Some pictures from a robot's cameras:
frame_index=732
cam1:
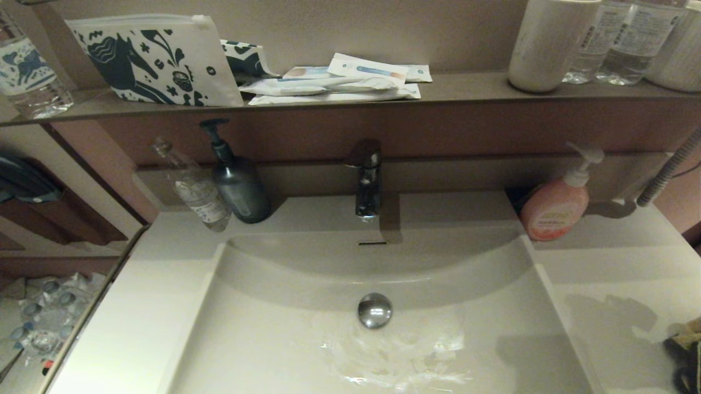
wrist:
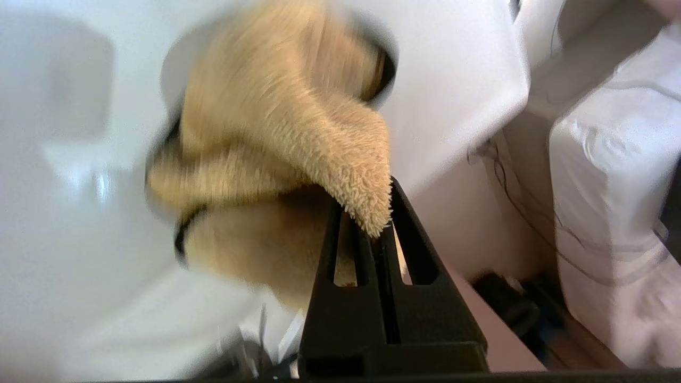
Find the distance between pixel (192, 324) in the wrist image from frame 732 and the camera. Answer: 24.8 cm
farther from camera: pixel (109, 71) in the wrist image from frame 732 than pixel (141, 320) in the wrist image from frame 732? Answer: no
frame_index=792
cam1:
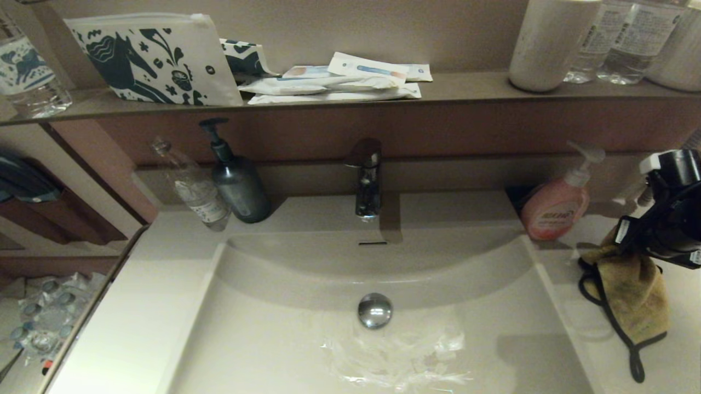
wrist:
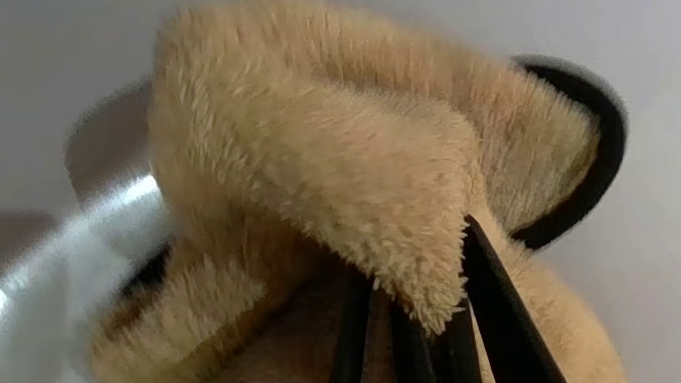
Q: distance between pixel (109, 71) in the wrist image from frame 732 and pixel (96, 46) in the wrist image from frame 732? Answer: 1.0 cm
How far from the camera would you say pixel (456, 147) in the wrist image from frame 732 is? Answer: 24.1 cm
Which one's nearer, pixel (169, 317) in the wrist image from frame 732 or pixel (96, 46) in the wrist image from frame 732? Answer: pixel (96, 46) in the wrist image from frame 732
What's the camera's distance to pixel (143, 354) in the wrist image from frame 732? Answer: 24.3 cm
